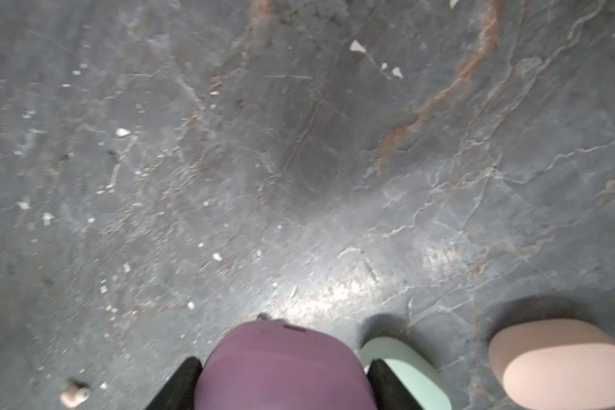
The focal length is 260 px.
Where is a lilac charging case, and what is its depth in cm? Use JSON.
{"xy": [284, 392], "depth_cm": 7.6}
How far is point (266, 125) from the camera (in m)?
0.162
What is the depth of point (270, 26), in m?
0.147
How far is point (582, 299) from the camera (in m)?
0.149
